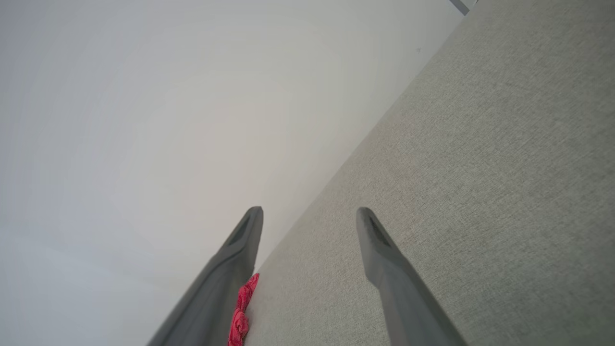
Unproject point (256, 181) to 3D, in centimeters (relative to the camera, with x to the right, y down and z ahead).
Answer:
(-14.2, 2.4, 67.9)

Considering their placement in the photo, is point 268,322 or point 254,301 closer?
point 268,322

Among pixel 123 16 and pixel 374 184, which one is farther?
pixel 123 16

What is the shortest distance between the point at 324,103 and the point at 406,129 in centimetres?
31.0

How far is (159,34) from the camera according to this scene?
487 mm

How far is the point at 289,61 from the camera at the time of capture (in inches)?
20.35

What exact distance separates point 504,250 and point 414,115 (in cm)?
19.1

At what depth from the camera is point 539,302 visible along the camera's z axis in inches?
4.58

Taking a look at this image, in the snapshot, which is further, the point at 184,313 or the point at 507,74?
the point at 507,74

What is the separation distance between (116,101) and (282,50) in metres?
0.415

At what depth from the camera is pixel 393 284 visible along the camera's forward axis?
0.075 meters

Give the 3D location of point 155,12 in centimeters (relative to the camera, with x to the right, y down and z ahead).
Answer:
(-30.3, -32.2, 46.6)

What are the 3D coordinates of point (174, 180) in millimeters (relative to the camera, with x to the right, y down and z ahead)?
(-372, 21, 670)

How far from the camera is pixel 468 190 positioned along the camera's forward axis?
17.8 cm

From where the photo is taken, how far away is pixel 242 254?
83 millimetres

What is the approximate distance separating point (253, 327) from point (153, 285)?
0.743 metres

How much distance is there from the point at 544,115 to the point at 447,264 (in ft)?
0.390

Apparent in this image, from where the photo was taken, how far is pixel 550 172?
0.449 ft

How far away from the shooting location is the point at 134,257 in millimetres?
846

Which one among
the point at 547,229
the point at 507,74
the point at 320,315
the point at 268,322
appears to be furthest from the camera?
the point at 268,322

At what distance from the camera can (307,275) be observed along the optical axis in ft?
1.101

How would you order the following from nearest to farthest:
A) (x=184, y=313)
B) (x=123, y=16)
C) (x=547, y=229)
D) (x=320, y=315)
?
(x=184, y=313) → (x=547, y=229) → (x=320, y=315) → (x=123, y=16)

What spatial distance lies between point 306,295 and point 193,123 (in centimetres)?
48.0
